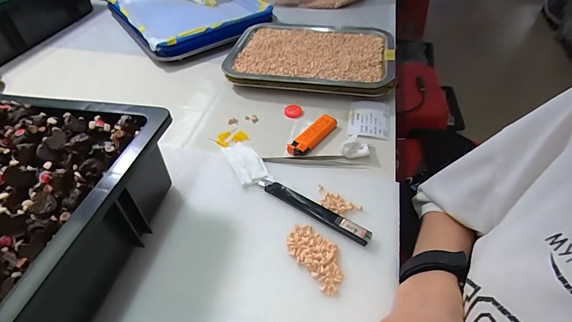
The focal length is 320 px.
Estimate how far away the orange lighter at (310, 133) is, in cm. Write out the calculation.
Endpoints: (291, 154), (333, 118)
Physical size ≈ 7.4 cm
Apparent size = √((333 - 291)² + (154 - 118)²) = 55 px
Depth = focal length · physical size / apparent size = 320 · 7.4 / 55 = 43.1 cm
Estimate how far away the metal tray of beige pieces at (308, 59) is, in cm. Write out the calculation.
Endpoints: (224, 59), (395, 73)
Physical size ≈ 29.3 cm
Apparent size = √((395 - 224)² + (73 - 59)²) = 172 px
Depth = focal length · physical size / apparent size = 320 · 29.3 / 172 = 54.5 cm
